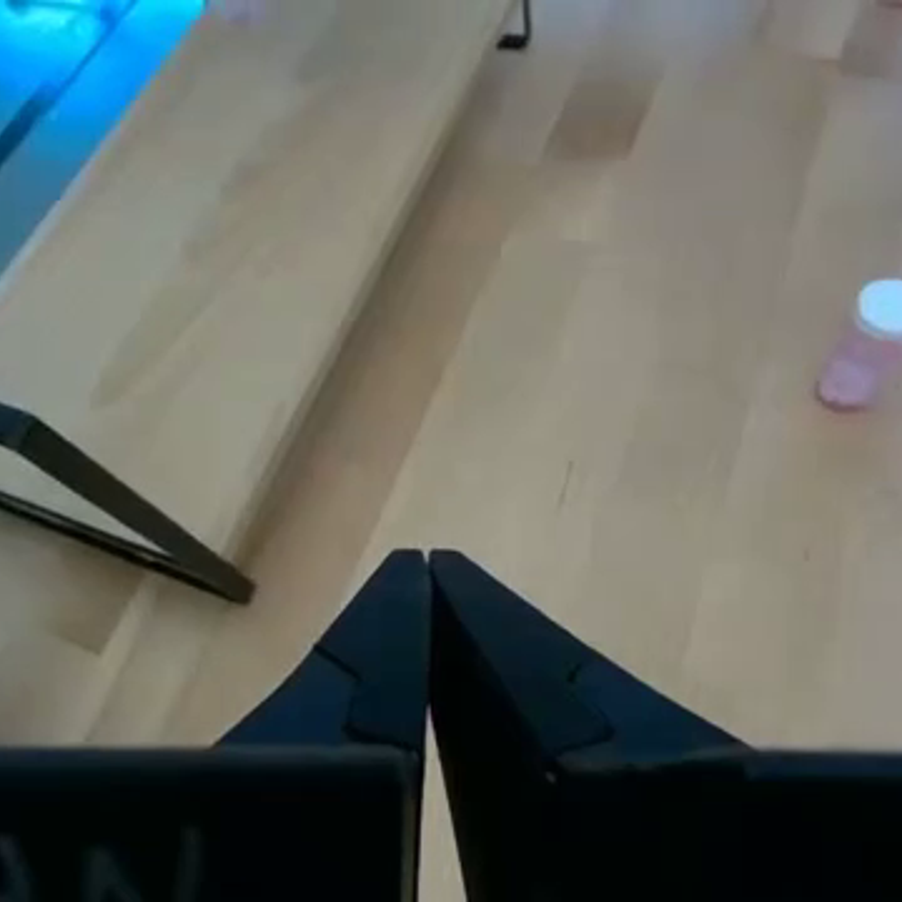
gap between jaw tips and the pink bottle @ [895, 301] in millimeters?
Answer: roughly 303 mm
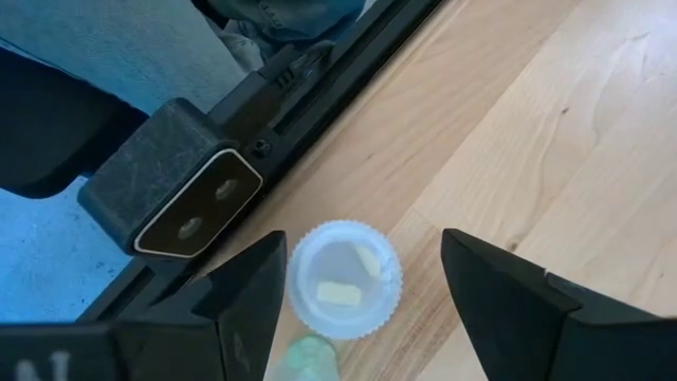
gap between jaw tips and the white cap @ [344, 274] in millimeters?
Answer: roughly 20 mm
